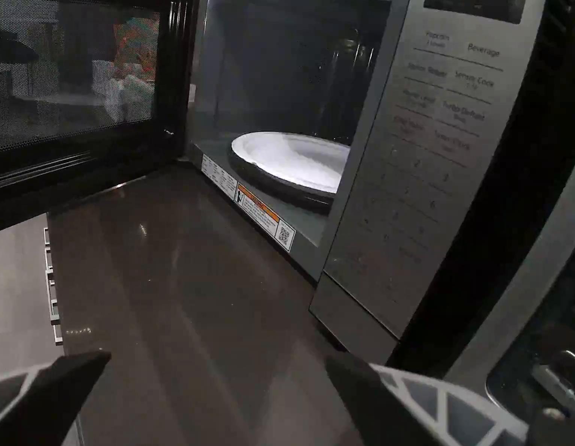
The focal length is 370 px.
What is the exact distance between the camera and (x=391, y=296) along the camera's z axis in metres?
0.25

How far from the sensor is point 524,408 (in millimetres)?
185

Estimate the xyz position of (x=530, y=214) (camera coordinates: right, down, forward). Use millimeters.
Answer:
(124, -6, 190)

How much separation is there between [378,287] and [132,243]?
0.846ft

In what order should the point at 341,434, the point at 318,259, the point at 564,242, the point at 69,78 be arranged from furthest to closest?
1. the point at 69,78
2. the point at 318,259
3. the point at 341,434
4. the point at 564,242

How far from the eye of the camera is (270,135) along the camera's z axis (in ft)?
2.00

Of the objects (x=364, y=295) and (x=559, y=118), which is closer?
(x=559, y=118)

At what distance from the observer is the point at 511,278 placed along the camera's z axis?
0.20 meters

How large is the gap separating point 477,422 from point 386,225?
186 millimetres

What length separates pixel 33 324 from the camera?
119.0 centimetres

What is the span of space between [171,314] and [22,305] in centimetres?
138.6

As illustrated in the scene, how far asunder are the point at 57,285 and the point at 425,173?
0.30m

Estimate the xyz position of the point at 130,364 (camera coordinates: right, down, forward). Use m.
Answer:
(-0.110, 0.101, 0.237)

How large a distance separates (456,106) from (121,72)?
1.532 ft

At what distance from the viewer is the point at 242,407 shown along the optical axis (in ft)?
0.76

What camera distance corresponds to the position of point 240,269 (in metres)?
0.38

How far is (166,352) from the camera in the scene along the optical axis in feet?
0.84

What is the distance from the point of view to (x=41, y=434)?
0.07 metres

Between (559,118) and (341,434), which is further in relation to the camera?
(341,434)

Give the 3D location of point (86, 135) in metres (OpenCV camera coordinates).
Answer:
(-0.283, -0.132, 0.485)

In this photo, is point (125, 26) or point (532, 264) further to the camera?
point (125, 26)

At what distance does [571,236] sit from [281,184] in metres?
0.33

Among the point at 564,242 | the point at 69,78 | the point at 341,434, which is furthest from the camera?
the point at 69,78
